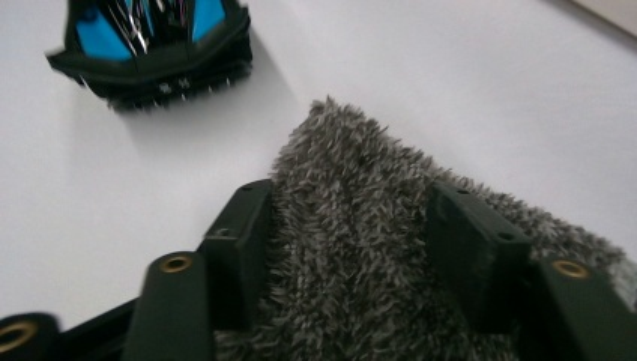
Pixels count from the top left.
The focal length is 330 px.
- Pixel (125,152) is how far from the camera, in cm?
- Roughly 13.2 cm.
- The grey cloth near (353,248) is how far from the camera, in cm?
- Roughly 8.5 cm.
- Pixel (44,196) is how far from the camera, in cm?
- Roughly 12.4 cm.
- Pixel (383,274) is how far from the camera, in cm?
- Roughly 8.2 cm.
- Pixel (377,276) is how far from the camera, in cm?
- Roughly 8.2 cm.
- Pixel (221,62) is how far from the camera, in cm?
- Roughly 13.5 cm.
